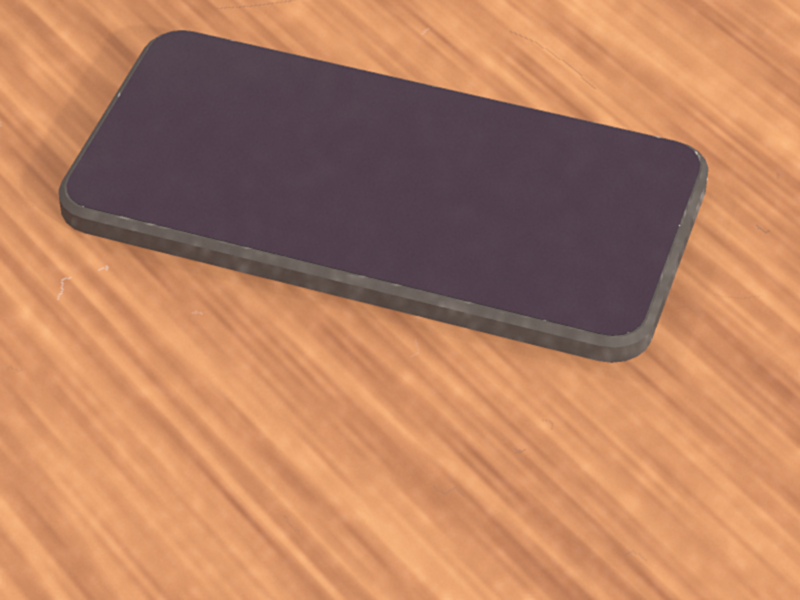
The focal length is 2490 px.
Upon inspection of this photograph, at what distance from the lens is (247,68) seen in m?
0.600

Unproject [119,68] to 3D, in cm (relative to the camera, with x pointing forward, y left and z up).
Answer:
(61.2, 6.9, 5.7)

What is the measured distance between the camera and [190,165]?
0.577 m

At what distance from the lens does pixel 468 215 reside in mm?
566

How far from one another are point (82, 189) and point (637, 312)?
0.131 meters

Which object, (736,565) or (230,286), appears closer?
(736,565)

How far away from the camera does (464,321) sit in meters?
0.550

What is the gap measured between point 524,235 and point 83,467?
11.3 cm

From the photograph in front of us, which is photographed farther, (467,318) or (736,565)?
(467,318)

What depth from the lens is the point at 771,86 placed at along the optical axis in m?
0.608

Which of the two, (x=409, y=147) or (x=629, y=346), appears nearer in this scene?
(x=629, y=346)

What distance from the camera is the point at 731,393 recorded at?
1.773 ft

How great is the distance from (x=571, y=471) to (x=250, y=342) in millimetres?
78

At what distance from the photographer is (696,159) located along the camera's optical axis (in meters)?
0.578

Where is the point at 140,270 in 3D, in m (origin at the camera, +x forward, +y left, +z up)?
(0.566, 0.059, 0.007)

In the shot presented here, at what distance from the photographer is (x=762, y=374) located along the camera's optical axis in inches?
21.42

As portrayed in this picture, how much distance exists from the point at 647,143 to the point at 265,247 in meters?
0.094

